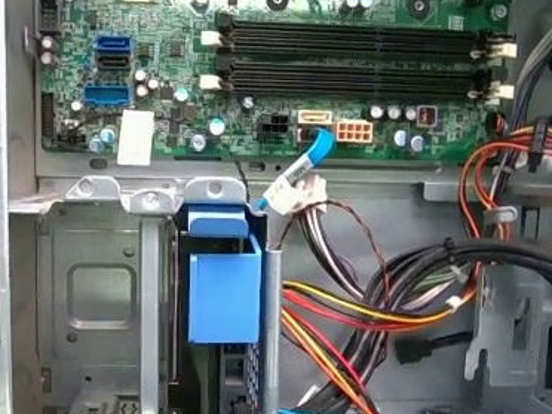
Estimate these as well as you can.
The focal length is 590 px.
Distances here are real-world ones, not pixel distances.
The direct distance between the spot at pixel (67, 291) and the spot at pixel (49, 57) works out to 0.122 m.
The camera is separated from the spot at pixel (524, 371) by 0.296 m.
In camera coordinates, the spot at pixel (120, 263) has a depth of 0.310 m.
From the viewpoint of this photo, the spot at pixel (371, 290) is 0.293 m away.
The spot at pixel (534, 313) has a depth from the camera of 0.296 m.
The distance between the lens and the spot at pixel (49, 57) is 0.274 m.
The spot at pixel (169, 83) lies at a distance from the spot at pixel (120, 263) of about 0.098 m.
